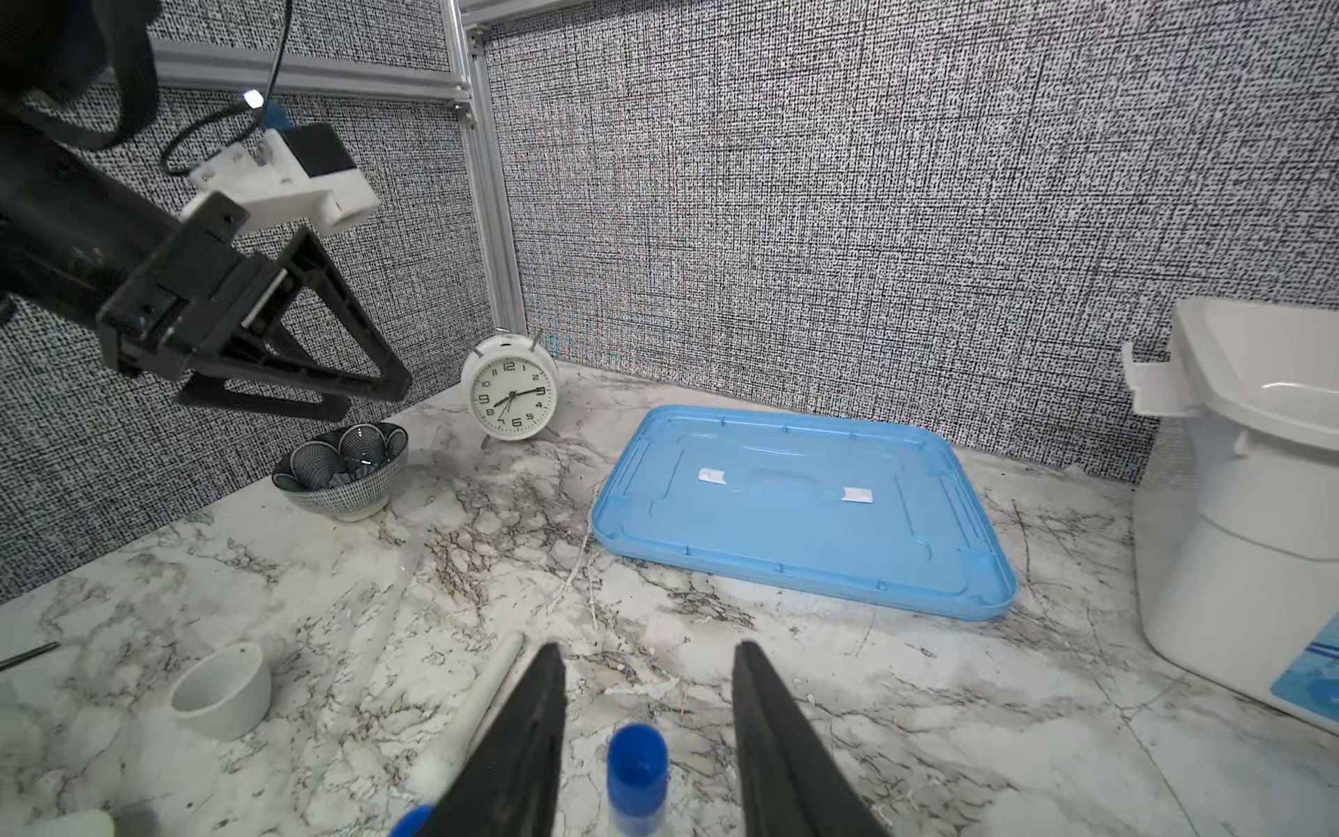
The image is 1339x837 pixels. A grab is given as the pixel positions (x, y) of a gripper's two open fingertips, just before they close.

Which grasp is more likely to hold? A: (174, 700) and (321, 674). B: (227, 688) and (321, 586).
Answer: A

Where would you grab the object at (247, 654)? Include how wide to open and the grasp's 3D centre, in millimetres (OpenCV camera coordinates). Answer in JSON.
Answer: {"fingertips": [[167, 758], [295, 664]], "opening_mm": 66, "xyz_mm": [-257, 179, 292]}

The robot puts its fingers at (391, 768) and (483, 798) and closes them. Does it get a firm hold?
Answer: Yes

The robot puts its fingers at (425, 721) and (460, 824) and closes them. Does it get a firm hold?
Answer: Yes

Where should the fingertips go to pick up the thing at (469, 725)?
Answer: [[433, 718], [502, 740]]

